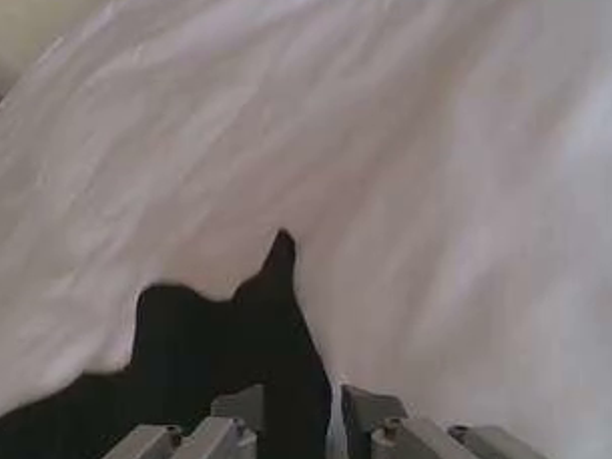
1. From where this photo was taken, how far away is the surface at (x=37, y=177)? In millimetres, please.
734 millimetres
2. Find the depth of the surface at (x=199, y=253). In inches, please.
16.7 inches
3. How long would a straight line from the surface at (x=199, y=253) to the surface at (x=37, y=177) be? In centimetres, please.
37.3 centimetres
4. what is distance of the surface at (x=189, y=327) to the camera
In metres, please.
0.368 metres
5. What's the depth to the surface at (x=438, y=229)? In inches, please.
10.7 inches
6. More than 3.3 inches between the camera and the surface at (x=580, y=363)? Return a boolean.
true
